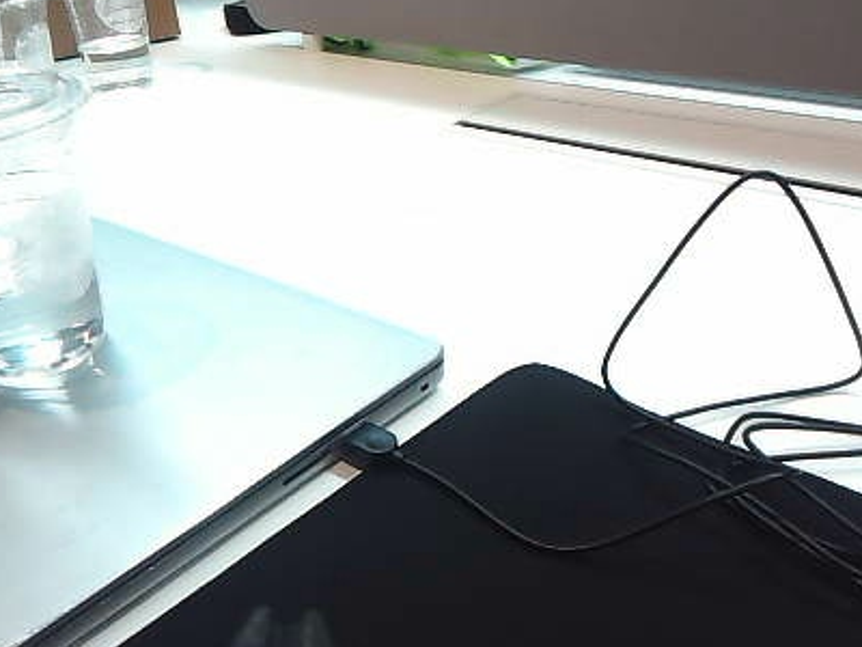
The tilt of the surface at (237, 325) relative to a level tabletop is 0°.
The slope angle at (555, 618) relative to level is 1°.
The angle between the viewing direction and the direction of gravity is 61°.
